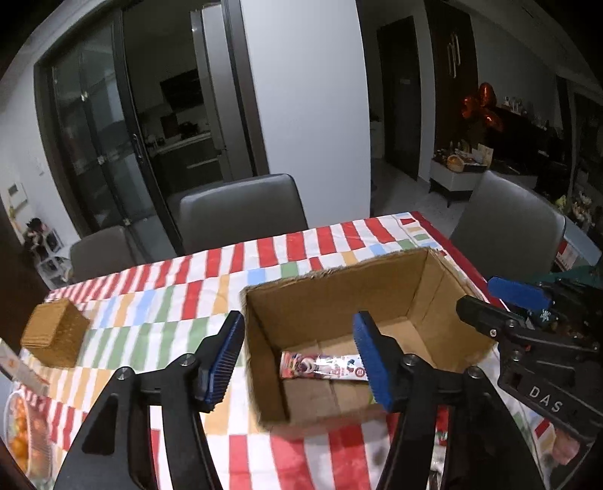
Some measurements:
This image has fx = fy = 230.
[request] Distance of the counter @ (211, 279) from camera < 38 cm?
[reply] no
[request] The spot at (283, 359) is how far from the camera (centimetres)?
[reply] That's 31.0 cm.
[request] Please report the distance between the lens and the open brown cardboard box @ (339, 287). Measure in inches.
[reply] Maybe 10.3 in.
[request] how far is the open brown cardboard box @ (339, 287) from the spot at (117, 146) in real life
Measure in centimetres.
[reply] They're about 159.6 cm apart.
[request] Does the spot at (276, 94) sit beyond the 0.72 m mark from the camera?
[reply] yes
